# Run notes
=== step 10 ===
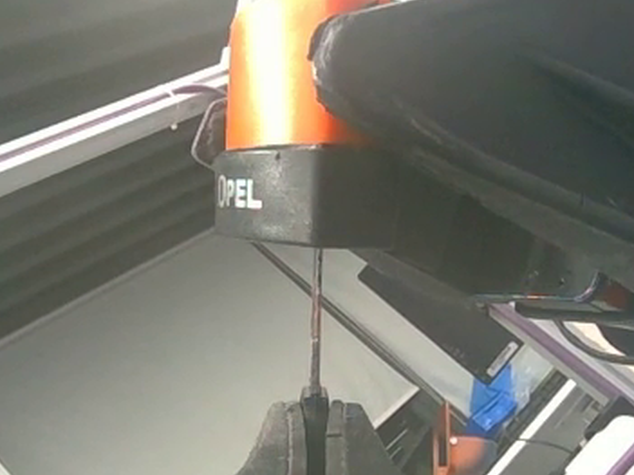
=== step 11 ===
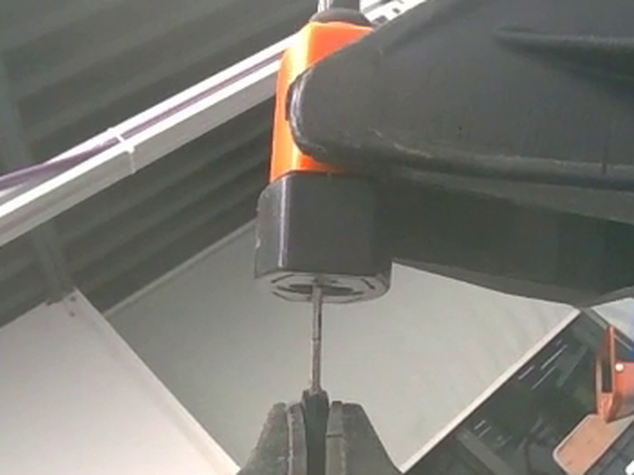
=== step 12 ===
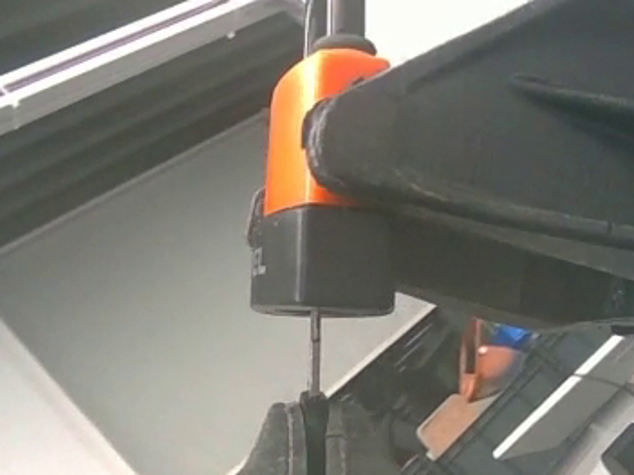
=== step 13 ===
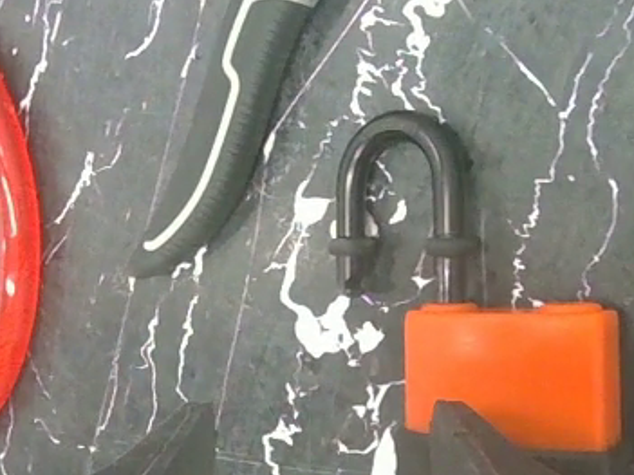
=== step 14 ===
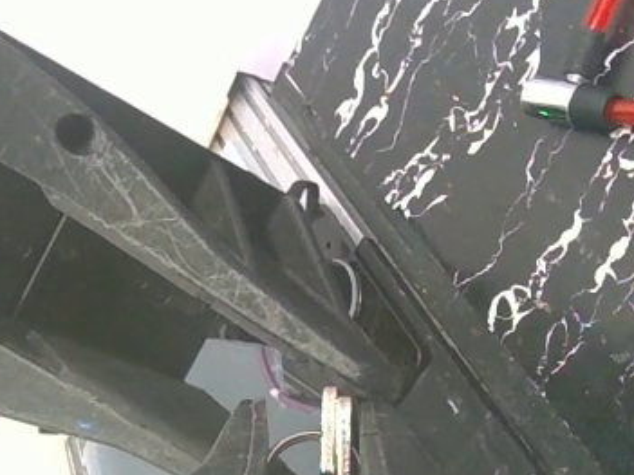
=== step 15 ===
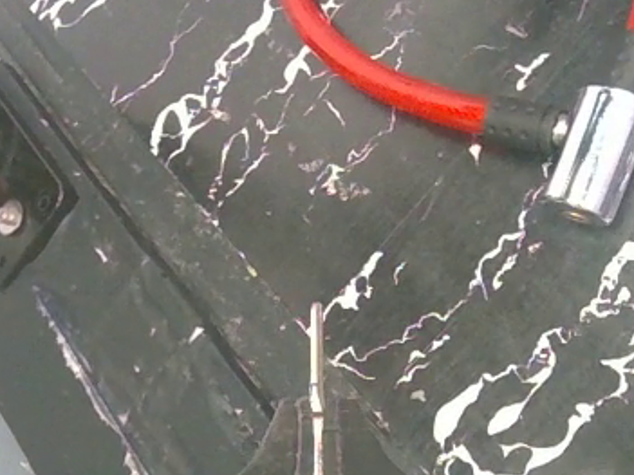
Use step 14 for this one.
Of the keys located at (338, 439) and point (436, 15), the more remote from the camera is point (436, 15).
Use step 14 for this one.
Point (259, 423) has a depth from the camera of 0.4 feet.
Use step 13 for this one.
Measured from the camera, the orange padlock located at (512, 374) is 0.5 feet away.
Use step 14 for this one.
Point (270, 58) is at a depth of 2.6 feet.
